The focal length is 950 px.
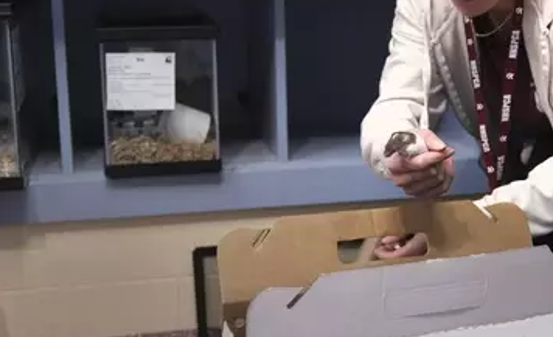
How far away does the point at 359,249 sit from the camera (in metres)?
1.22

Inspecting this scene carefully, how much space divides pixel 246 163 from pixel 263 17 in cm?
26

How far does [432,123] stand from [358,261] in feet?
1.60

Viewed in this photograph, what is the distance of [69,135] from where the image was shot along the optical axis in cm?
158

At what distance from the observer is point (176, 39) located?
1551 mm

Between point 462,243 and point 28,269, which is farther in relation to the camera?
point 28,269

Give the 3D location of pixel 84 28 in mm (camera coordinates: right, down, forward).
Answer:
(-354, -259, 1783)

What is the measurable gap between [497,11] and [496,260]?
1.77 feet

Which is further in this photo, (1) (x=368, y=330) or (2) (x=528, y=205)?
(2) (x=528, y=205)

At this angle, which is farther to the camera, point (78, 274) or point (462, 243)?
point (78, 274)

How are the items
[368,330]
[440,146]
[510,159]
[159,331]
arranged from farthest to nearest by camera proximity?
[159,331]
[510,159]
[440,146]
[368,330]

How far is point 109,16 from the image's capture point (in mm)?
1748

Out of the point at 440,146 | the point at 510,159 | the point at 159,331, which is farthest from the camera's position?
the point at 159,331

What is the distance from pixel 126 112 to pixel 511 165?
24.8 inches

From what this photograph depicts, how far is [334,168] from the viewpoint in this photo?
5.39 feet

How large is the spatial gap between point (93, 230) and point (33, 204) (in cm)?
12

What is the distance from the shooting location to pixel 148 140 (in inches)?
62.9

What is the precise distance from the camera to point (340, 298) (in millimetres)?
853

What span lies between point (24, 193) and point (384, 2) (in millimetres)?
772

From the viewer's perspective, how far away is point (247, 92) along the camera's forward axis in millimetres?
1854

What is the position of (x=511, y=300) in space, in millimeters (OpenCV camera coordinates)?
(224, 126, 900)

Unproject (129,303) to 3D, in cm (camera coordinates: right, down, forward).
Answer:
(-26, 24, 168)

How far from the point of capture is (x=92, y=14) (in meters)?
1.78
